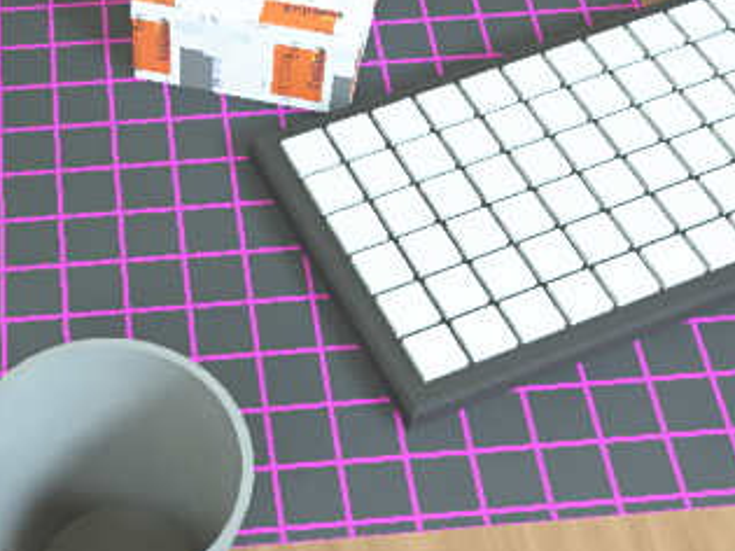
| distance from camera to the surface at (220, 61) | 53.1 centimetres. |
| camera-to-surface at (134, 131) distance | 53.0 centimetres. |
| distance from camera to the surface at (593, 286) | 48.9 centimetres. |
